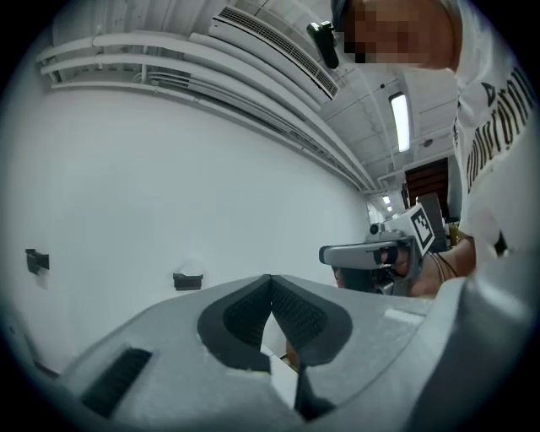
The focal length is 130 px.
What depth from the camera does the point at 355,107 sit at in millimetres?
1194

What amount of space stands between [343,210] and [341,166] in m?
0.836

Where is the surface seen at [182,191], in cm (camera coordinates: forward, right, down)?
(73.6, -57.7, -14.5)

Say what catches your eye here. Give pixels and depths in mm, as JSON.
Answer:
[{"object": "white toilet paper roll", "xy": [187, 267], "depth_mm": 635}]

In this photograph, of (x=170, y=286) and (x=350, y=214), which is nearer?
(x=170, y=286)

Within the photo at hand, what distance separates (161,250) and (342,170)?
2.822 m

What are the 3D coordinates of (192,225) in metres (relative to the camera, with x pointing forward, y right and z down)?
(0.741, -0.497, 0.082)

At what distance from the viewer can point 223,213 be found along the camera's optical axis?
0.881 m

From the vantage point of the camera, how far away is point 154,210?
2.005 feet

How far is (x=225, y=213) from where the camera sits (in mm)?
895

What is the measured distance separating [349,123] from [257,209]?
1871mm

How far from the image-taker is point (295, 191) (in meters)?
1.427

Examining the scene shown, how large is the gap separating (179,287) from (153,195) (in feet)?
1.879

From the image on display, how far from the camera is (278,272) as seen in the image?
106.3cm

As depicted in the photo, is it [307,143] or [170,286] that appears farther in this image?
[307,143]

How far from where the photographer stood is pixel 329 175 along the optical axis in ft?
6.961

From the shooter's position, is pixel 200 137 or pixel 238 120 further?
pixel 238 120

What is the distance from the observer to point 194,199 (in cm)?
77.7
